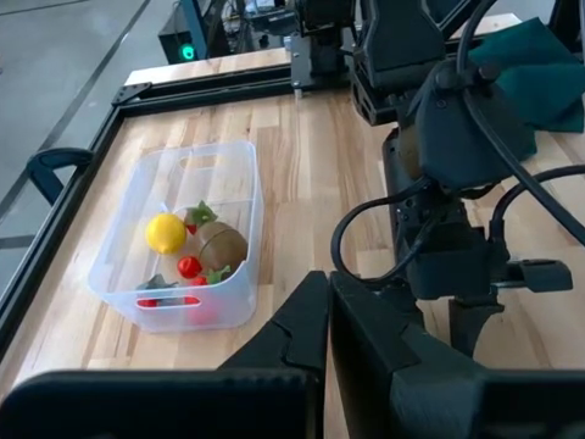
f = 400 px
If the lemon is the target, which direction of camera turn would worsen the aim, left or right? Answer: right
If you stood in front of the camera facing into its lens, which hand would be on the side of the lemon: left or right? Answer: right
